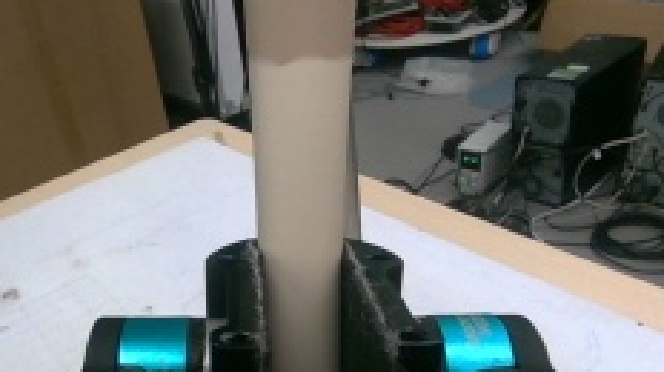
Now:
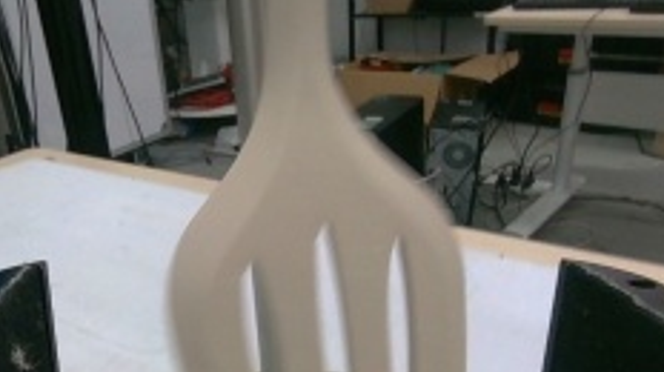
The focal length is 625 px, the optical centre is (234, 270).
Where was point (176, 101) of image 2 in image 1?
[363, 29]
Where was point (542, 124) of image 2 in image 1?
out of view
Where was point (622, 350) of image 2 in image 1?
on the gripper
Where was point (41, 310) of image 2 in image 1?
on the gripper
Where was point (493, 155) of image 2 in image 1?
out of view
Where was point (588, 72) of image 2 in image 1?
out of view
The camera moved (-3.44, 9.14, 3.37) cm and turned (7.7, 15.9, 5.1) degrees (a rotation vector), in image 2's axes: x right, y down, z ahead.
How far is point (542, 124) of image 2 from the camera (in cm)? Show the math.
Match in image 1: out of view, so can't triangulate
Estimated depth ≈ 262.4 cm
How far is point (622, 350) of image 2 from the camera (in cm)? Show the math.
Match in image 1: it moves with the camera, so can't triangulate
Estimated depth ≈ 8.3 cm
